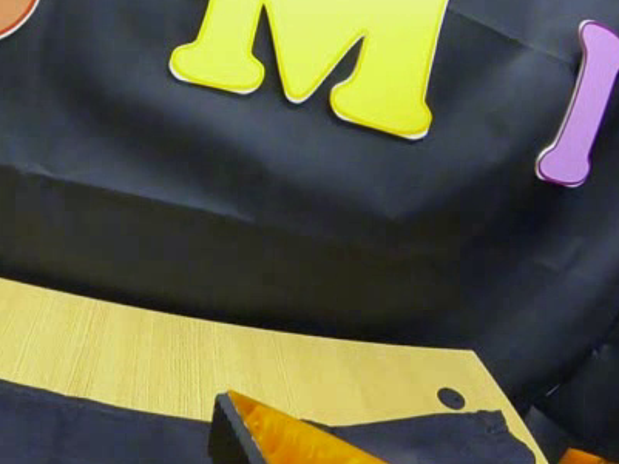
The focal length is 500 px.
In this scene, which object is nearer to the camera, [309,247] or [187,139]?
[187,139]

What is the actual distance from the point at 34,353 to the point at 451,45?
691 mm

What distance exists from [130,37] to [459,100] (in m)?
0.449

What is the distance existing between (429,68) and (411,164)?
0.149 meters

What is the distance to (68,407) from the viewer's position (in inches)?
16.28

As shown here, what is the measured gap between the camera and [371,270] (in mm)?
751

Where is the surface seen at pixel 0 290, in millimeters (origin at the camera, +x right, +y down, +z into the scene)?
(-402, 96, 558)

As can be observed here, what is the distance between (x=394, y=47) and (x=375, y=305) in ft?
1.427

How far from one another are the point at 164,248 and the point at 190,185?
10.9cm

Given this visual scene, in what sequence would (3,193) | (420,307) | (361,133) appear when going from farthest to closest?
1. (420,307)
2. (361,133)
3. (3,193)

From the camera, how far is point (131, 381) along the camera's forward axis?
506mm

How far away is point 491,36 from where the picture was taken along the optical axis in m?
0.627

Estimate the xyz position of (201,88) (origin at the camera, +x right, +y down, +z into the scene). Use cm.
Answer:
(-12.3, -19.8, 56.8)

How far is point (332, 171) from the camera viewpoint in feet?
2.164

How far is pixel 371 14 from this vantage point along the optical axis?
0.579 meters

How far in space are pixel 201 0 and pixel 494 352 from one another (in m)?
0.880

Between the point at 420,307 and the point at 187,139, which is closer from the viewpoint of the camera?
the point at 187,139

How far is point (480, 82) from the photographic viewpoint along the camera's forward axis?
649 mm

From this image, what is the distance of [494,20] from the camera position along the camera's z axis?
2.033 ft

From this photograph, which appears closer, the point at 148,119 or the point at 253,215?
the point at 148,119

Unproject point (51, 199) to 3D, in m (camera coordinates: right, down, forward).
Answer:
(-0.328, -0.047, 0.569)

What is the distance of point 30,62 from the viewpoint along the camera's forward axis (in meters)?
0.491

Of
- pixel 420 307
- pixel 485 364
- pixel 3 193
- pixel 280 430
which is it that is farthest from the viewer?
pixel 485 364
